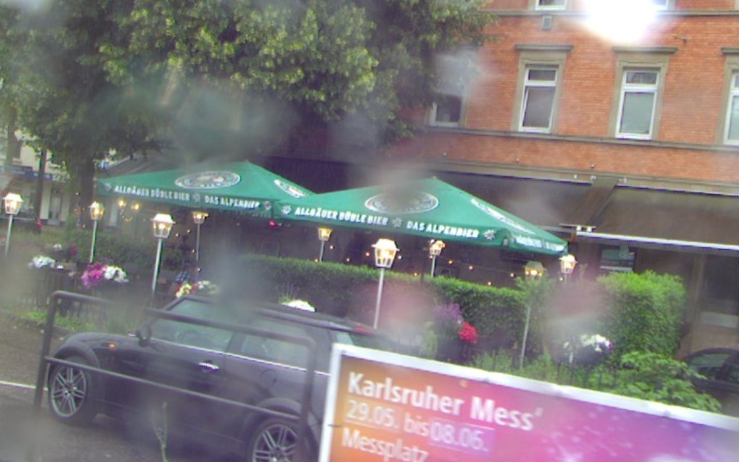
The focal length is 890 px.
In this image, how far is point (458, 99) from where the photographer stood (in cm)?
3367

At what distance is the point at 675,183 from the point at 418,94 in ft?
24.1

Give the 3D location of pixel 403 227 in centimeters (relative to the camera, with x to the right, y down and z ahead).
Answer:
(52, -5, 1380)

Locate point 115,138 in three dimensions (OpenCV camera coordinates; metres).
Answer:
(-6.22, -2.17, 21.51)

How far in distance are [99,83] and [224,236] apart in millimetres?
5358

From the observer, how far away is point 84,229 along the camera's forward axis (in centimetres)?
2728

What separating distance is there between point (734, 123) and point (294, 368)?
762 inches

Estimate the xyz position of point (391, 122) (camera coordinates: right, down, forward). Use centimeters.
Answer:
(56, -276, 2372)

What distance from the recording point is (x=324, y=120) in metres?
20.9

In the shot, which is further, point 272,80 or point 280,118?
point 280,118

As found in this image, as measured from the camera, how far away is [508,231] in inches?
518

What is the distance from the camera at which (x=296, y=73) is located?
62.5 ft

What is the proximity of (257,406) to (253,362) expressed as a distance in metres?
0.41

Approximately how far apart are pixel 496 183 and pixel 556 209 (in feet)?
8.47

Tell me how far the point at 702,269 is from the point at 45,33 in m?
17.7

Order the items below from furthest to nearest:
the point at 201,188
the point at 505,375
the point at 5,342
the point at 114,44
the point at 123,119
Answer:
the point at 123,119
the point at 114,44
the point at 201,188
the point at 5,342
the point at 505,375

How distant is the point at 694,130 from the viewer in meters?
24.2

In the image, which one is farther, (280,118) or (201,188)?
(280,118)

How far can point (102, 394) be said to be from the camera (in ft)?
25.8

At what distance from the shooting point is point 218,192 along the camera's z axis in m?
15.8

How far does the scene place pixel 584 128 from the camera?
2547cm

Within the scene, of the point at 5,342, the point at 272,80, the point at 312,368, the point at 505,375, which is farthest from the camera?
the point at 272,80

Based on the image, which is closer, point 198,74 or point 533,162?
point 198,74
